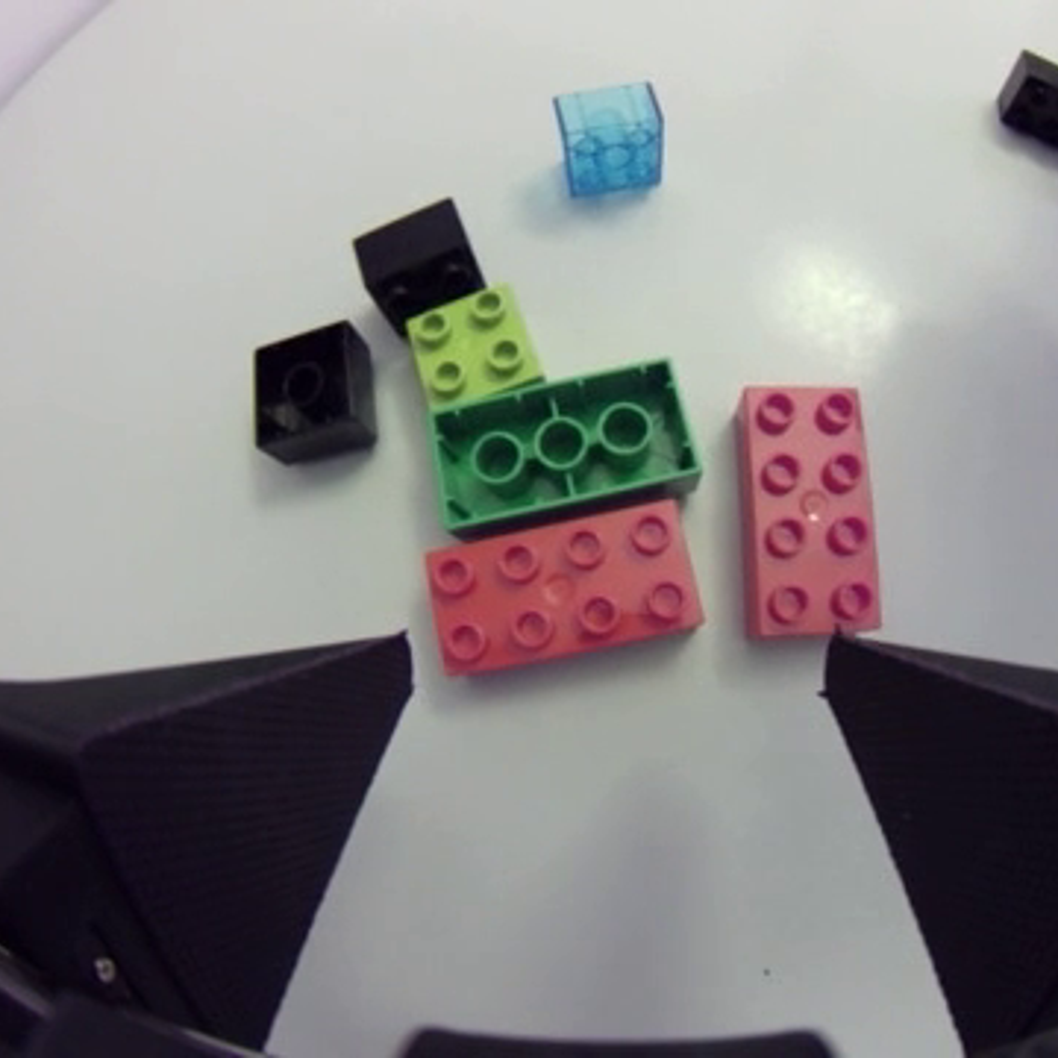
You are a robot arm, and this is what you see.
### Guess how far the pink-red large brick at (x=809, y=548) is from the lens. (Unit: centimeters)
15.4

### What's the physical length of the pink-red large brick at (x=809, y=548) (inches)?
2.4

